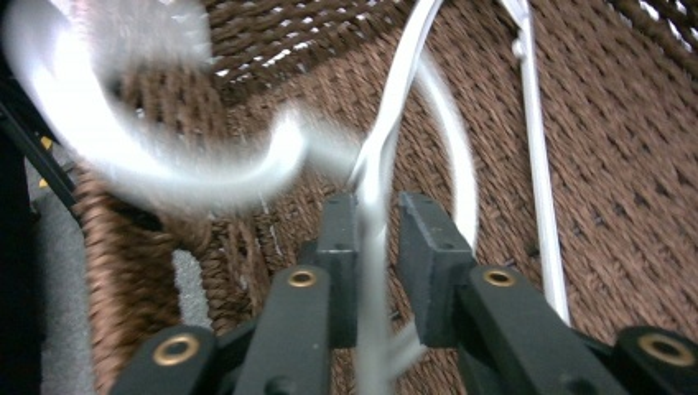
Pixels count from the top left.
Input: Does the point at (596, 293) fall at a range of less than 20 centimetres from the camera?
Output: yes
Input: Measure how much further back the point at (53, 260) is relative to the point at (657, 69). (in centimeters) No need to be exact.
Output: 90 centimetres more distance.
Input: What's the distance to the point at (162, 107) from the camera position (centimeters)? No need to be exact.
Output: It's roughly 15 centimetres from the lens.
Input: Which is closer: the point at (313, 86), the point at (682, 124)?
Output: Should be the point at (682, 124).
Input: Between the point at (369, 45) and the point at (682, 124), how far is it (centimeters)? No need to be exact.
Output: Best guess: 18 centimetres.
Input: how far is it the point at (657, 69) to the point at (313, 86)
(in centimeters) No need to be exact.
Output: About 20 centimetres apart.
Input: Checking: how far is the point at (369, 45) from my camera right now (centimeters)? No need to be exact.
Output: 24 centimetres.
